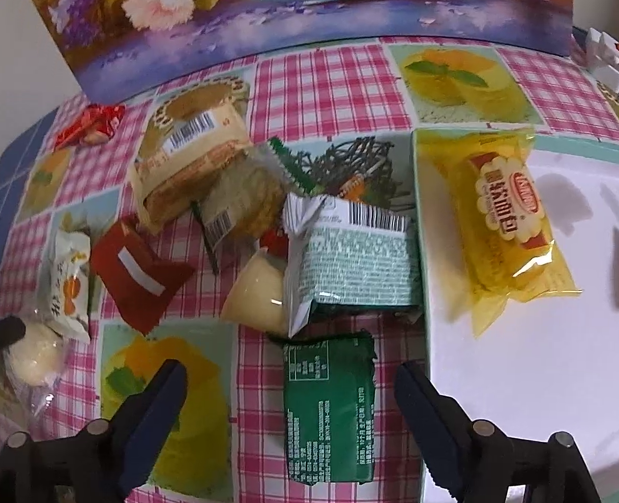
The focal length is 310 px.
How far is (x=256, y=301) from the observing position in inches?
5.65

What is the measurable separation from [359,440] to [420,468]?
47 millimetres

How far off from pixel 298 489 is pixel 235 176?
186mm

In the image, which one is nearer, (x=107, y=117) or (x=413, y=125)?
(x=413, y=125)

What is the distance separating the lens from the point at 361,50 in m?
0.250

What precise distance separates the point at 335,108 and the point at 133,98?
0.258 meters

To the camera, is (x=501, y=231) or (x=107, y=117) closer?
(x=501, y=231)

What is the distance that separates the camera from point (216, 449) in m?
0.150

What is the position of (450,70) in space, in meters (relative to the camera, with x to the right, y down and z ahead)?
(0.126, -0.161, 0.222)

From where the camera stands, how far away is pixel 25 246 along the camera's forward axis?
10.26 inches

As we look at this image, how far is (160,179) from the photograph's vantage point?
0.624ft

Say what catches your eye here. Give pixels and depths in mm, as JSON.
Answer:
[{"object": "small red wrapper", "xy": [92, 125], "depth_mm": 237}, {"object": "white tray", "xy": [537, 377], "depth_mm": 129}, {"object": "grey-green packet", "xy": [354, 260], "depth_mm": 139}, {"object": "dark green packet", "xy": [328, 408], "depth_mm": 127}, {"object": "yellow wrapped cake", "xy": [506, 225], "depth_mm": 122}]

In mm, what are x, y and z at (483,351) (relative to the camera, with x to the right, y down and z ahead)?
(94, 51, 142)

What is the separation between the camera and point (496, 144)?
129 millimetres

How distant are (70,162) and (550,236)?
45.3 centimetres

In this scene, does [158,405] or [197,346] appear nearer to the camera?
[158,405]

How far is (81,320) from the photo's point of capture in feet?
0.609

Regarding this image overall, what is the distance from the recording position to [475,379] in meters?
0.138
